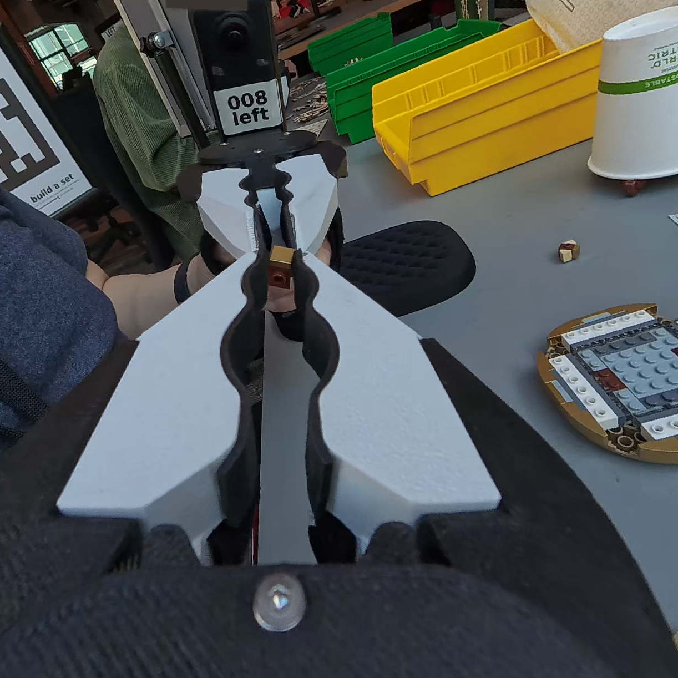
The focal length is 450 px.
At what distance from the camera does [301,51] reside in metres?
1.59

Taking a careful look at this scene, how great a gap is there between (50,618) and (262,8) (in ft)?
0.87

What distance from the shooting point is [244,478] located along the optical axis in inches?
3.04

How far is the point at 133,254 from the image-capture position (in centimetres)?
274.5

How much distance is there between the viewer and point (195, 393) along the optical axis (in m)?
0.08

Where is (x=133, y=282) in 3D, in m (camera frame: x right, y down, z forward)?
(-0.191, -0.054, 0.389)

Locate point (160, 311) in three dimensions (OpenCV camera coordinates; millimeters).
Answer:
(-152, -24, 359)

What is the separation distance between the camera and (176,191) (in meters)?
1.11

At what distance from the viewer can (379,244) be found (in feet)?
1.46

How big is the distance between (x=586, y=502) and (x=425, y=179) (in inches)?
19.18

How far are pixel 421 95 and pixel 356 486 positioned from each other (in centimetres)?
67.8

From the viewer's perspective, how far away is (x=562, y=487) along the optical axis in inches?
2.89

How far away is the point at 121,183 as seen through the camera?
3.701ft

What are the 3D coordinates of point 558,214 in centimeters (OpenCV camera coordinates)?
(19.7, -11.6, 42.4)

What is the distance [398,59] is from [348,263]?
0.68 meters

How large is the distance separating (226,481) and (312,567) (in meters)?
0.02

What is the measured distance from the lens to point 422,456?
7.5cm
